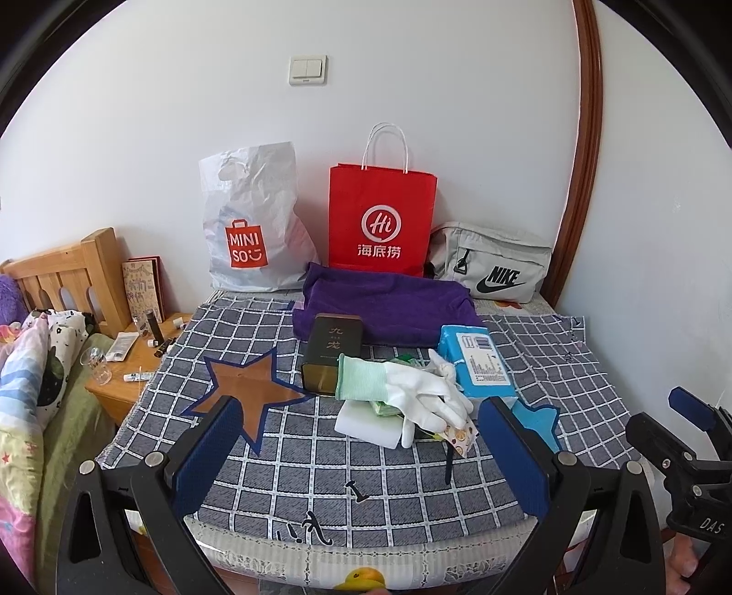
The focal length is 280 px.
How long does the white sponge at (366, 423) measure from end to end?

3.2 inches

